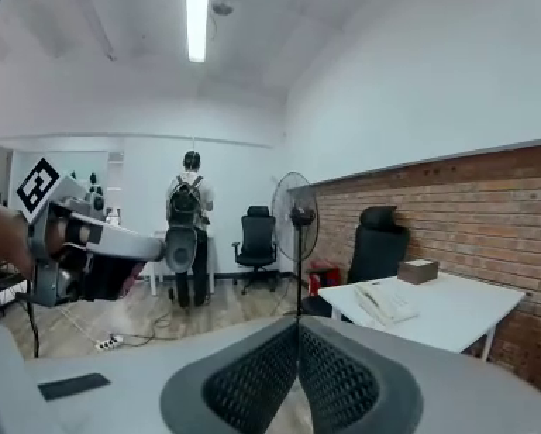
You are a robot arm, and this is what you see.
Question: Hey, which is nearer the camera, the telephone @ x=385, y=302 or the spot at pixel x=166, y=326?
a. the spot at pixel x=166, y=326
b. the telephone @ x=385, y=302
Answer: b. the telephone @ x=385, y=302

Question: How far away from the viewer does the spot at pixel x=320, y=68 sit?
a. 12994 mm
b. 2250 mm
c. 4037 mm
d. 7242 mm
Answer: b. 2250 mm

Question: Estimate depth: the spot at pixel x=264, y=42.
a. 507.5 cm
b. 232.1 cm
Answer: b. 232.1 cm

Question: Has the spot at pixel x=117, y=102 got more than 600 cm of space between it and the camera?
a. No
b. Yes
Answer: a. No

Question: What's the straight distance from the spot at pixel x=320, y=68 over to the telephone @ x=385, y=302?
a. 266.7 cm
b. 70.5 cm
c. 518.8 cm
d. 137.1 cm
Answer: a. 266.7 cm

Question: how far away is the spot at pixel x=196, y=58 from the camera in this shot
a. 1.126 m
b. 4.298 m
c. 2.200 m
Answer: c. 2.200 m

